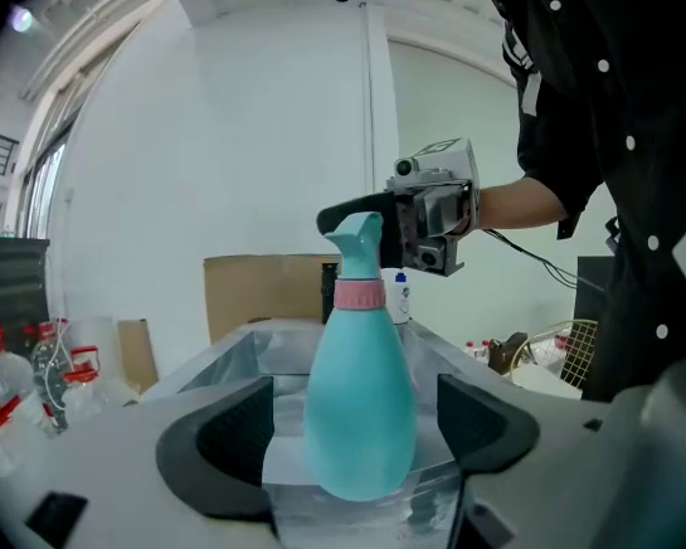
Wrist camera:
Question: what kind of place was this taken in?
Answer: indoors, in a white-walled room

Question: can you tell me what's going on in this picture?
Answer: a teal bottle with a pink collar sits between two dark gripper fingers, while a person in a black shirt with a device strapped to their hand reaches in behind it.

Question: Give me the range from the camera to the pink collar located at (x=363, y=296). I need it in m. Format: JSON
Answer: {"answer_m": 0.116}

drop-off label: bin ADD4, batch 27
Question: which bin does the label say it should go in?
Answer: it should go in bin ADD4.

